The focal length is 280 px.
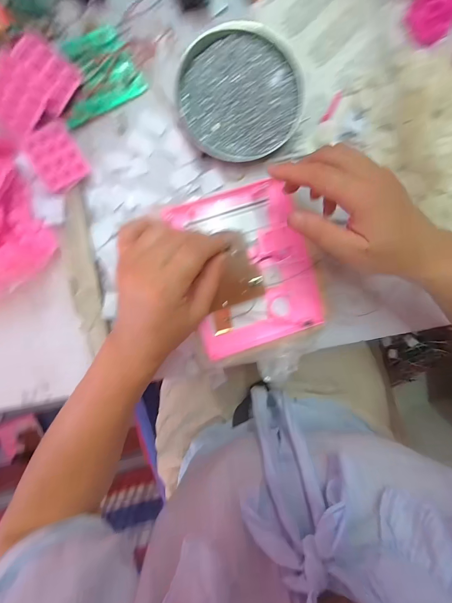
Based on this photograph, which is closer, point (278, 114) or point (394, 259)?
point (394, 259)

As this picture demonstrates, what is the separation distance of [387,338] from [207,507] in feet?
2.139

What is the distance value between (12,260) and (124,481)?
92.8 centimetres

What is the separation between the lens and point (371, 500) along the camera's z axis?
0.718 ft

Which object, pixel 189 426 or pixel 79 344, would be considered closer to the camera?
pixel 79 344

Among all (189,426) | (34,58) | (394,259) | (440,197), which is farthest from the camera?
(189,426)

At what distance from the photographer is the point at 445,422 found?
775 mm

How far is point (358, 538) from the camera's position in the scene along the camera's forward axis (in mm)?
203

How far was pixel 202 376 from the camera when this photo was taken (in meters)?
0.389

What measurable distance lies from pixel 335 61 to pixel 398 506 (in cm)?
44.5

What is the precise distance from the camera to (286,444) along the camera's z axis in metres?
0.279

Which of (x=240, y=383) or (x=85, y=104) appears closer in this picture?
(x=85, y=104)

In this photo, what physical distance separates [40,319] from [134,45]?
32.0 cm

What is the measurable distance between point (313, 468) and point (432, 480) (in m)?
0.092

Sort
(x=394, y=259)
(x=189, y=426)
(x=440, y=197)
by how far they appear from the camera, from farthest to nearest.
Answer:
(x=189, y=426) → (x=440, y=197) → (x=394, y=259)

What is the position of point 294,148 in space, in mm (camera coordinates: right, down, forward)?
(80, -181, 333)

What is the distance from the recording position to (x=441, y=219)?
34.0cm

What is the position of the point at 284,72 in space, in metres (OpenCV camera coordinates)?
(0.064, -0.250, 0.308)

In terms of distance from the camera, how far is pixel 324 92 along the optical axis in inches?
12.94

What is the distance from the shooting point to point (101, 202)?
322mm

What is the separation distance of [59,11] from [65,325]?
331mm

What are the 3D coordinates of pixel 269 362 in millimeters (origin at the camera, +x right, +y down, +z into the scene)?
(49, 68, 317)

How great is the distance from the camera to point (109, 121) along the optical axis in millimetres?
316
